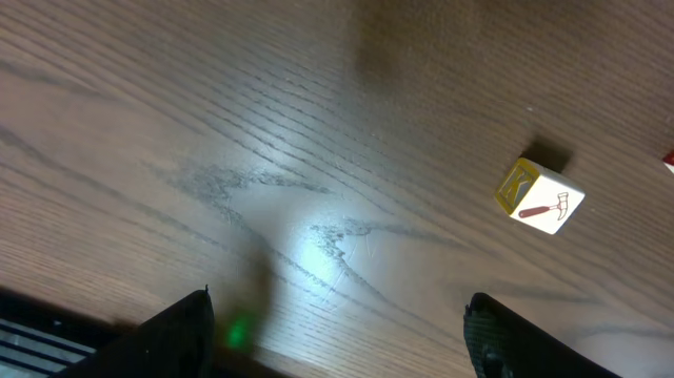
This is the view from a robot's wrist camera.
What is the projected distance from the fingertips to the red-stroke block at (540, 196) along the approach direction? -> Approx. 9.9 cm.
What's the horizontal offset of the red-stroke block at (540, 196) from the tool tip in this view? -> Right: 11.3 cm.
